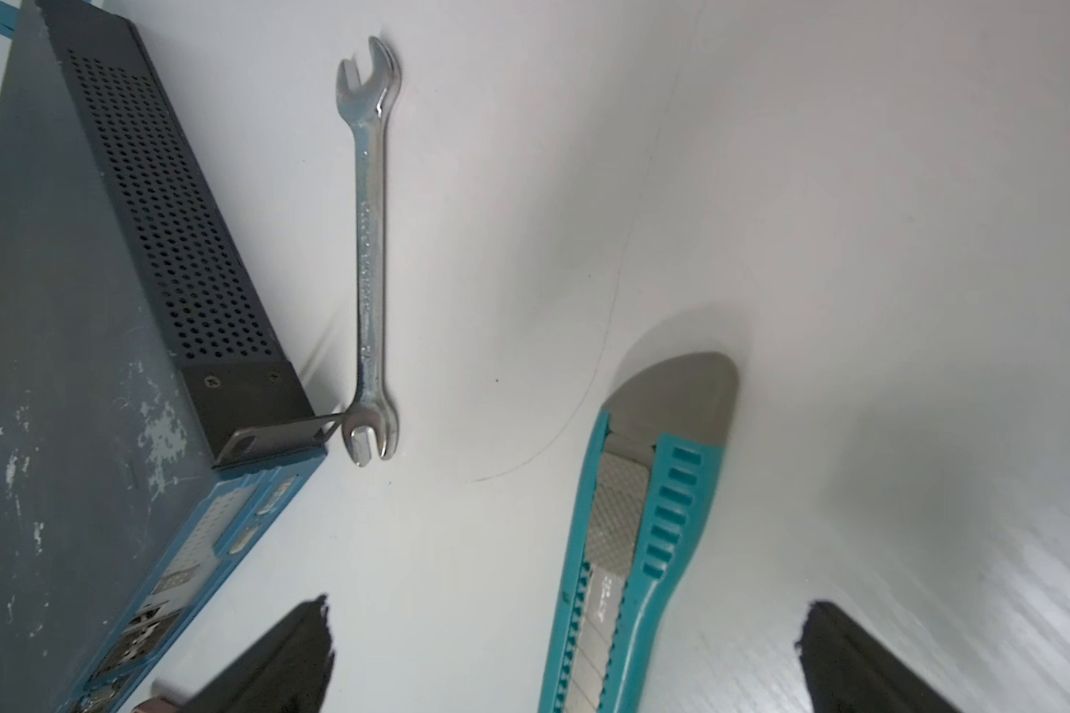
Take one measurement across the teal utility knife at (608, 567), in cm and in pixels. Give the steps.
True size ≈ 3.1 cm
Opposite edges: (565, 557), (675, 584)
Size in pixels = √((675 − 565)² + (584 − 557)²) = 113 px
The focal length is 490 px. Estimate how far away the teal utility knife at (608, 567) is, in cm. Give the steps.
Distance from the camera = focal length × true size ÷ size in pixels = 490 × 3.1 ÷ 113 = 13.4 cm
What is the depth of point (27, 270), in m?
0.263
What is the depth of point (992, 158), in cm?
9.9
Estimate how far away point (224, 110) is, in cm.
24.4
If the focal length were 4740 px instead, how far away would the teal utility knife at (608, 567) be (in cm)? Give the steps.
Distance from the camera = focal length × true size ÷ size in pixels = 4740 × 3.1 ÷ 113 = 130.0 cm
